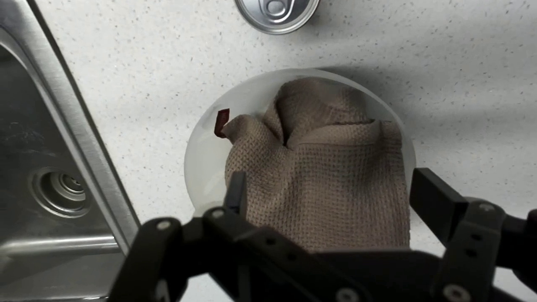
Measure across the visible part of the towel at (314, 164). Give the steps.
Actual size ≈ 16.2 cm
Endpoints: (224, 172), (402, 158)
Size in pixels = √((402 - 224)² + (172 - 158)²) = 179 px
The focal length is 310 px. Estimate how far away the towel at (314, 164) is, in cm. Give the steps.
Distance = focal length · actual size / size in pixels = 310 · 16.2 / 179 = 28.1 cm
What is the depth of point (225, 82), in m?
0.318
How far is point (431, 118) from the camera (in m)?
0.324
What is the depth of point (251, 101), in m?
0.305
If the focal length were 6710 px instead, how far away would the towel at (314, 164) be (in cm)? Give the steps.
Distance = focal length · actual size / size in pixels = 6710 · 16.2 / 179 = 607.3 cm
